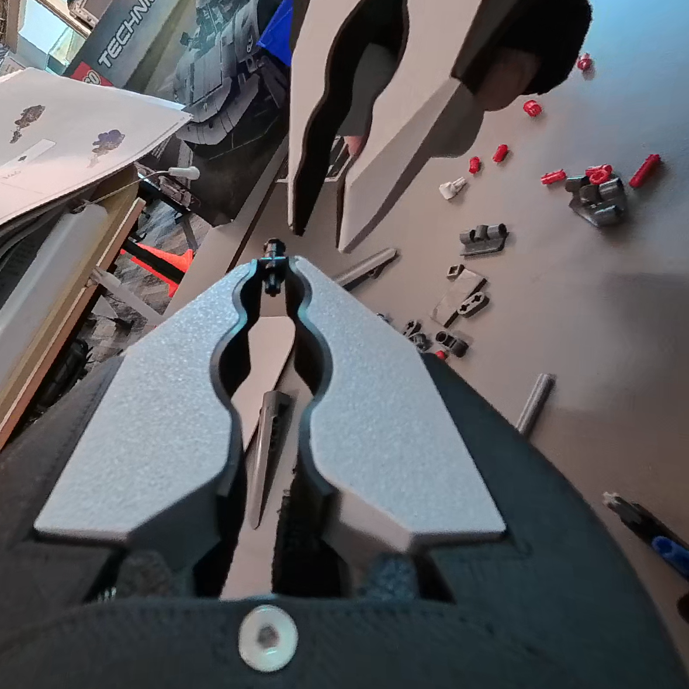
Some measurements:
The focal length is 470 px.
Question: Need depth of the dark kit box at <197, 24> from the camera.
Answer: 538 mm

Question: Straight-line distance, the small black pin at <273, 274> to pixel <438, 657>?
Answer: 103 mm

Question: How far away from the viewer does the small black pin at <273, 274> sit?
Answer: 135 mm

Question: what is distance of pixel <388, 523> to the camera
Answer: 68 mm

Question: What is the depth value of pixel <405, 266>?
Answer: 309 mm

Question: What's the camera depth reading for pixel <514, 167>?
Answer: 283 mm

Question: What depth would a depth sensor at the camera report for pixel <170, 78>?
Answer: 535 mm

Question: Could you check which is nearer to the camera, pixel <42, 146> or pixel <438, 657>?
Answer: Pixel <438, 657>

